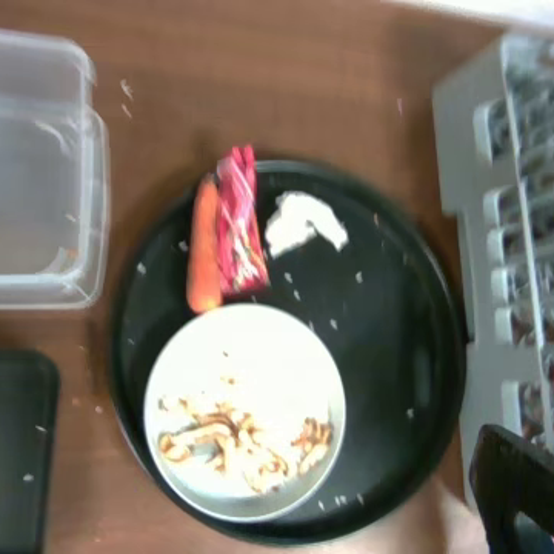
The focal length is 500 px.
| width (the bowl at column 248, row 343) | 18.6 cm. |
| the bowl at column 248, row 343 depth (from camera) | 46.5 cm. |
